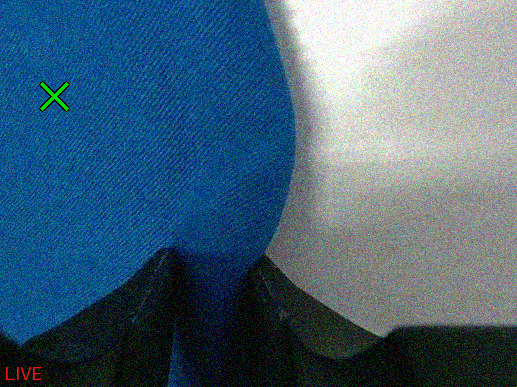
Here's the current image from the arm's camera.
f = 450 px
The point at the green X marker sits 14.9cm from the camera.
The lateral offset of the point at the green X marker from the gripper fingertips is 5.2cm left.
